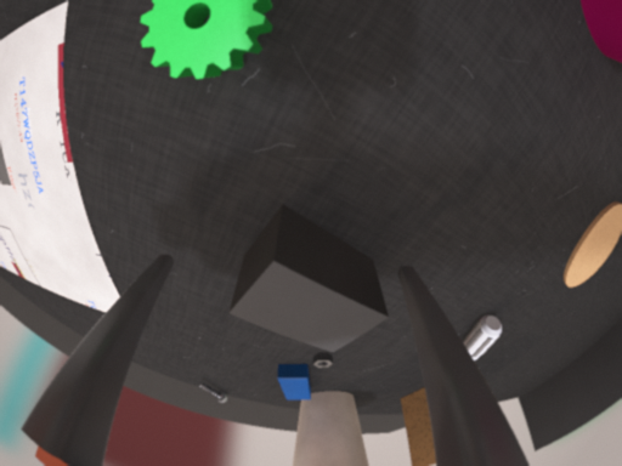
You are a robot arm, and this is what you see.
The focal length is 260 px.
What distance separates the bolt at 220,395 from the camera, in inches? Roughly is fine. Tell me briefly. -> Estimated at 9 inches.
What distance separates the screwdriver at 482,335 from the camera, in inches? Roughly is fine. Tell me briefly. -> Estimated at 6 inches.
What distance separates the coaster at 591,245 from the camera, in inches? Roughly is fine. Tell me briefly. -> Estimated at 5 inches.
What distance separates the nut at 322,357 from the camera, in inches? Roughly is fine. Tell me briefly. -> Estimated at 7 inches.
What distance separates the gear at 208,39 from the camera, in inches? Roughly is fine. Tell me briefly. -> Estimated at 2 inches.
